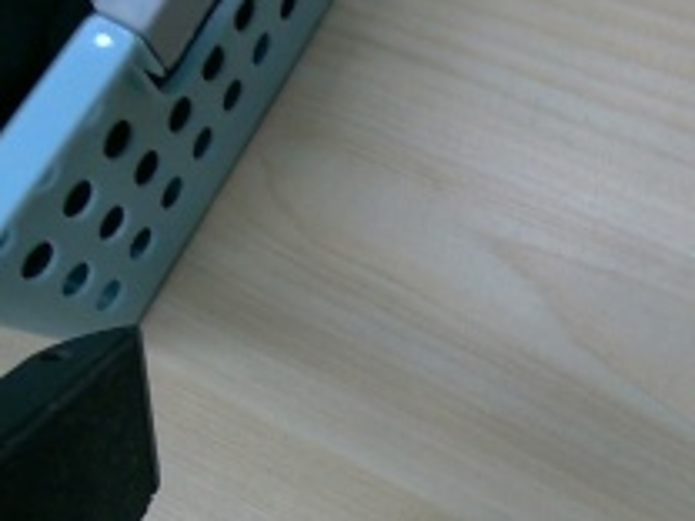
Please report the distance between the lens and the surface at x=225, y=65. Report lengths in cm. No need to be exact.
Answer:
19
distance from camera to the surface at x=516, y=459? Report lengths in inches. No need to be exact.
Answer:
7
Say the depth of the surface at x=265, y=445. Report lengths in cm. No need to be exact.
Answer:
19
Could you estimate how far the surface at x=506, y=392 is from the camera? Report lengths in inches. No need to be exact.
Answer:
7
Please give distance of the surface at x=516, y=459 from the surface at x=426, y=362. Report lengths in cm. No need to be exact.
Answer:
3
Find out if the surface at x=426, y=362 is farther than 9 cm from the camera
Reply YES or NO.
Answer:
YES
